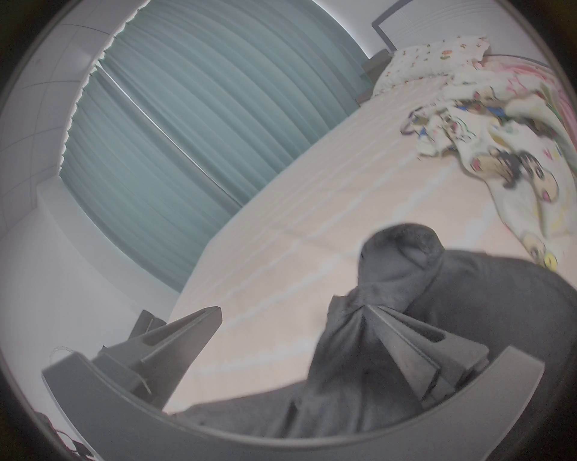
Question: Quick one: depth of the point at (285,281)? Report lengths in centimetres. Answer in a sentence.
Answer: The depth is 21.8 cm.

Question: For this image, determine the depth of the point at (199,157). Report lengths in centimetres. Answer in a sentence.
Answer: The camera is 110.0 cm from the point at (199,157).

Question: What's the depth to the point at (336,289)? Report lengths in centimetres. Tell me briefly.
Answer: Roughly 15.2 cm from the viewpoint.

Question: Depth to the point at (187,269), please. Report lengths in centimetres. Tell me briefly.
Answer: Somewhere near 170.5 cm.

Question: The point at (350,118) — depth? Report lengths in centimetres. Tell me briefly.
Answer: Roughly 70.1 cm from the viewpoint.

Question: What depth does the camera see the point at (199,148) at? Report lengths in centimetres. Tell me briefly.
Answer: 106.4 cm or so.

